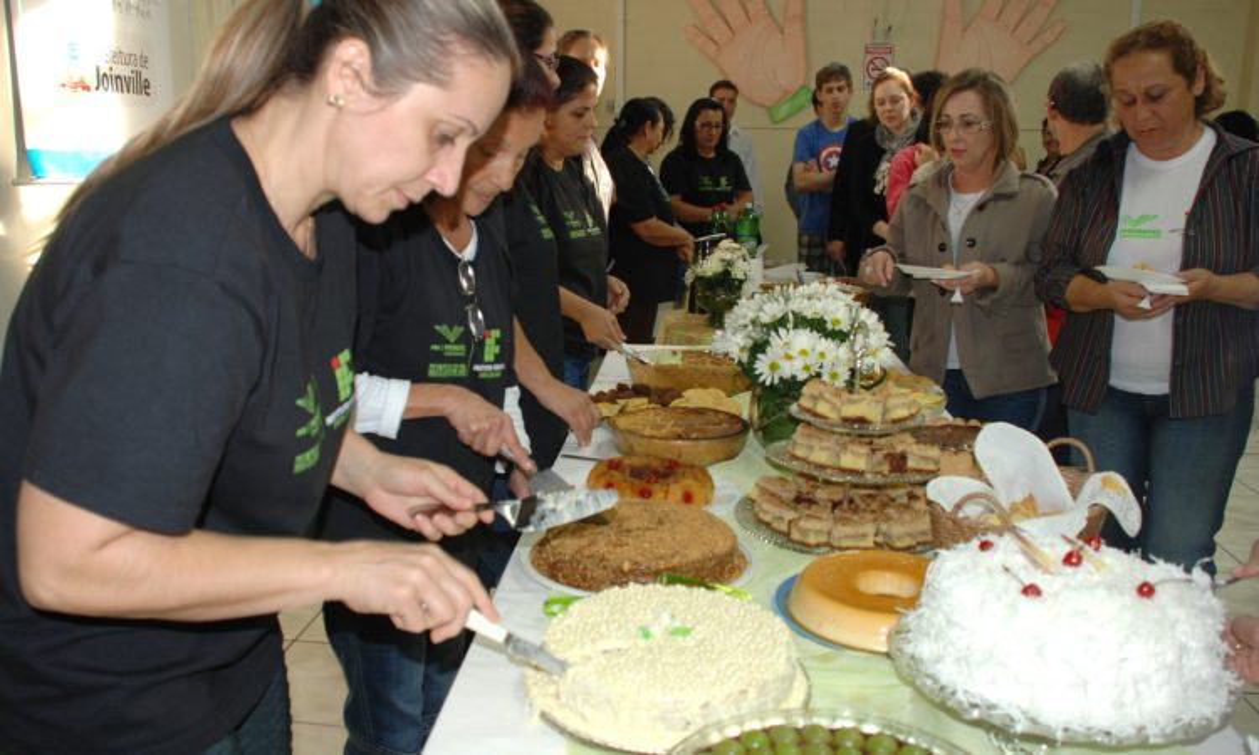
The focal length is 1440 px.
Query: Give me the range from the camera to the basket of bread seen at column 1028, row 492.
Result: The basket of bread seen at column 1028, row 492 sits about 1.72 m away.
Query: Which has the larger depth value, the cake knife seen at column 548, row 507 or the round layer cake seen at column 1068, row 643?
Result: The cake knife is further away.
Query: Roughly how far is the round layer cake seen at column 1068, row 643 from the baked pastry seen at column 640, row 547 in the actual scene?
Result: That's roughly 0.55 m.
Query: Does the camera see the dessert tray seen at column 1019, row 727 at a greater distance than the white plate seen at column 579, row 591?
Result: No
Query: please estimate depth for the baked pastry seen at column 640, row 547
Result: 1.70 m.
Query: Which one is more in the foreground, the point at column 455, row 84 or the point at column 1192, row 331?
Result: That would be the point at column 455, row 84.
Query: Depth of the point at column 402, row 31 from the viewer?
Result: It's 1.29 m away.
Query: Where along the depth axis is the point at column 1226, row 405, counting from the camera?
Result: Depth: 2.37 m.
